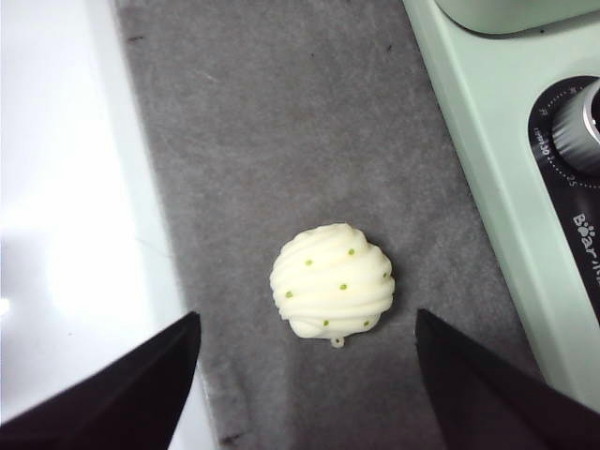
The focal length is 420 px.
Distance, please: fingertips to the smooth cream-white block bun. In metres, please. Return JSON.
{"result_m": 0.062}
